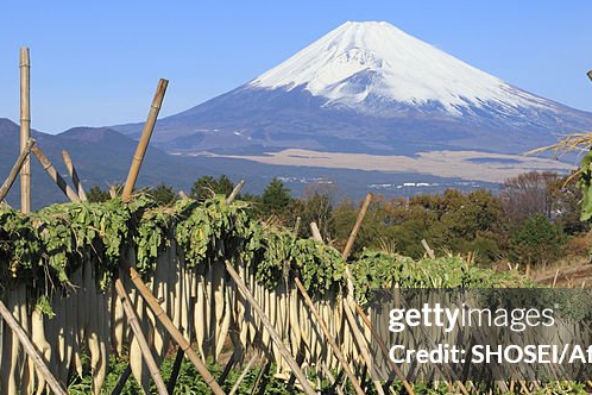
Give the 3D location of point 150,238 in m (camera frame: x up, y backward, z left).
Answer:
(-0.37, -9.01, 1.29)

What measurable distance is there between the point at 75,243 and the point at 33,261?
1.62 ft

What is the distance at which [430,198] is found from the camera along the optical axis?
76.4 m

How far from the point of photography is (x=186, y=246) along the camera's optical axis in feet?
32.4

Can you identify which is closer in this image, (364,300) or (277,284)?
(277,284)

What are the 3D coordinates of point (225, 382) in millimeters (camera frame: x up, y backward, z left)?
(-2457, -13522, 942)

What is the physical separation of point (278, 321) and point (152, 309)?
389 centimetres

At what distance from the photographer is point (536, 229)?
56.7 meters

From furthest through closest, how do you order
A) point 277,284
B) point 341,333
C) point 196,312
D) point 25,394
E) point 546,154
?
point 341,333 > point 277,284 > point 196,312 > point 25,394 > point 546,154

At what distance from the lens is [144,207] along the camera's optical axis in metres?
9.17

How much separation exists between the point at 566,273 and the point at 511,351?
27.5m

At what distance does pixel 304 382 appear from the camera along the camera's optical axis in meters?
11.1

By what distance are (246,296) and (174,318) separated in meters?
1.16

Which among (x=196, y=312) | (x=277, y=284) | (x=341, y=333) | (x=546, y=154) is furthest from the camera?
(x=341, y=333)

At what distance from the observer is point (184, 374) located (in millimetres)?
14899

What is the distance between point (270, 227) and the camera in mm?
12286

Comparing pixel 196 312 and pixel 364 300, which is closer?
pixel 196 312

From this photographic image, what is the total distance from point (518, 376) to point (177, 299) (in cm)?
837

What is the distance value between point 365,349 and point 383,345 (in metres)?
0.43

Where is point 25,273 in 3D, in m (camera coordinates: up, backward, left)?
(-0.57, -7.59, 2.03)

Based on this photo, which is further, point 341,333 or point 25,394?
point 341,333

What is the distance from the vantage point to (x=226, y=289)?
1098 centimetres

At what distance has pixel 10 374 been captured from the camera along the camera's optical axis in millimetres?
7371
